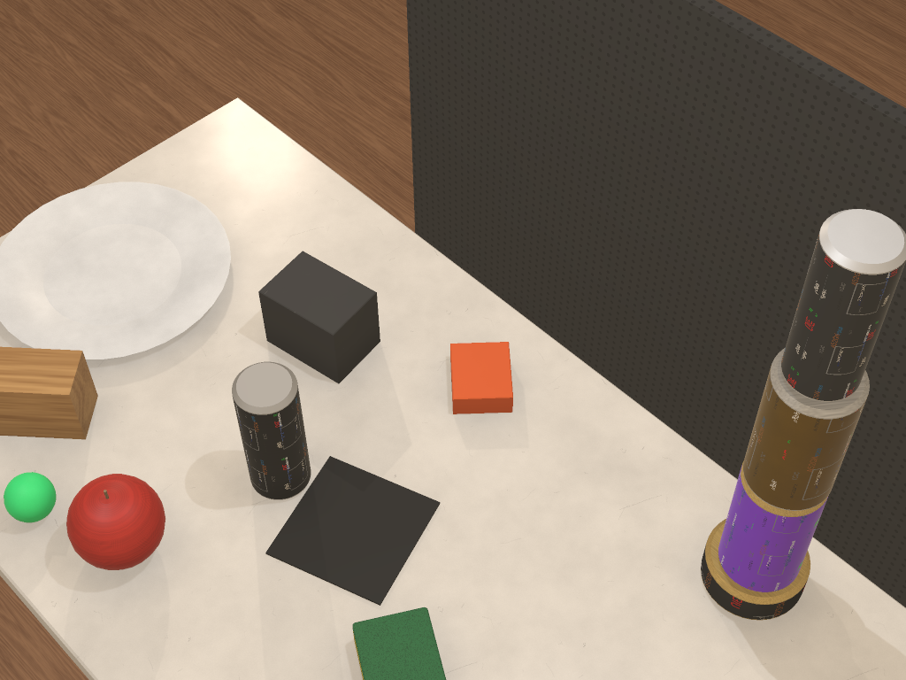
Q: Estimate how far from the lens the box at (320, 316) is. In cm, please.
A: About 121.9 cm.
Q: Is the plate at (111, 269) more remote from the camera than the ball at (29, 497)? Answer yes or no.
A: Yes.
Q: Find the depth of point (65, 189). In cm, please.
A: About 247.5 cm.
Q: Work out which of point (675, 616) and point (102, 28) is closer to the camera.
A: Point (675, 616).
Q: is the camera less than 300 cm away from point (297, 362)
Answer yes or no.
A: Yes.
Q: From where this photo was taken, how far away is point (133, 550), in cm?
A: About 110.0 cm.
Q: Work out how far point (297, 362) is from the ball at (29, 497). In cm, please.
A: About 27.4 cm.
